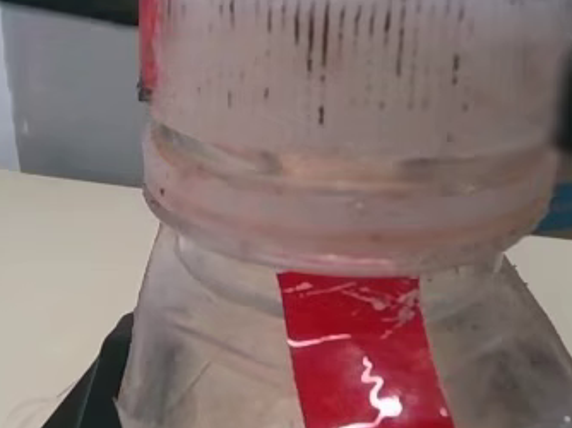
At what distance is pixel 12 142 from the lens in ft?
2.731

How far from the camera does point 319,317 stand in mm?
60

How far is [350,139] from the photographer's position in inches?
2.26

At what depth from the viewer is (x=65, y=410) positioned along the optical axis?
6.9cm

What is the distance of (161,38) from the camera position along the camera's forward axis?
61 mm

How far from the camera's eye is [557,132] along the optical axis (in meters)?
0.060

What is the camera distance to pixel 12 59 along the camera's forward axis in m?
0.799

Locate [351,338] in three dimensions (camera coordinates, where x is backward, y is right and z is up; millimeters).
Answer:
(-59, 6, -11)

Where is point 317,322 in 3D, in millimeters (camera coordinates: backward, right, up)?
(-60, 3, -10)

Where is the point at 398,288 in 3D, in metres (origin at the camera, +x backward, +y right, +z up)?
(-0.061, 0.010, -0.007)

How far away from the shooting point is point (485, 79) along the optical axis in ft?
0.189

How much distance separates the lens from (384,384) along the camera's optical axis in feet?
0.188
